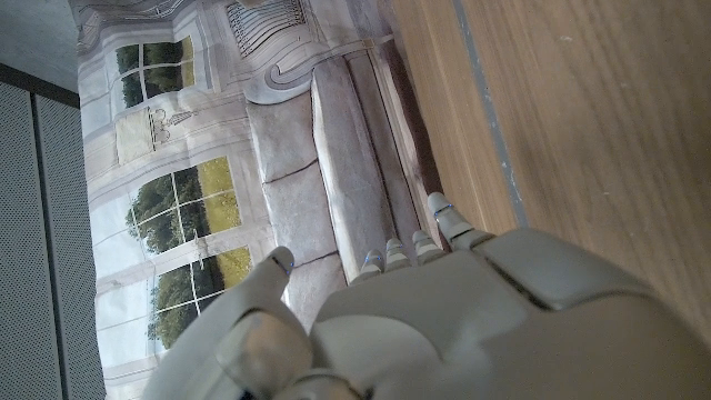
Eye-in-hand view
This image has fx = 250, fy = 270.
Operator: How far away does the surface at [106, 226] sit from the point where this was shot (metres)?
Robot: 0.599 metres
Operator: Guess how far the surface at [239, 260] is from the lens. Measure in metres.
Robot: 0.548 metres
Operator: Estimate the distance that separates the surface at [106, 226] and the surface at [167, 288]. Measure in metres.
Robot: 0.229 metres
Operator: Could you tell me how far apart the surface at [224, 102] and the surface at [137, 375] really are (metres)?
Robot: 0.584 metres
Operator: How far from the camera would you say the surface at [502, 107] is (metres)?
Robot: 0.217 metres
